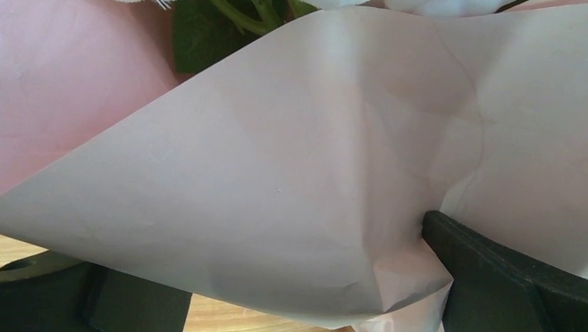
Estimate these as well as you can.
Give me the direct distance from the spot at pixel [445, 229] to the wrapping paper near [283, 172]. Use centimetres. Digits only.

5.6

The wrapping paper near [283, 172] is how far from the camera? Use centimetres. Digits only.

10.1

Which lies at a shorter distance from the camera: the spot at pixel [220, 319] or the spot at pixel [480, 75]?

spot at pixel [480, 75]

Find the real distance, not the image one, between the spot at pixel [285, 299] and the spot at pixel [480, 75]. Use centimetres. Digits only.

8.9

How far back from the lens is the spot at pixel [333, 226]? Use centimetres. Digits only.

10.3

farther from camera: the spot at pixel [319, 230] or the spot at pixel [580, 307]?

spot at pixel [319, 230]

depth of the spot at pixel [285, 299]
Use centimetres. Digits only.

10.4

Measure the spot at pixel [333, 226] to the spot at pixel [220, 319], straight line. Use centimetres. Digits only.

11.6

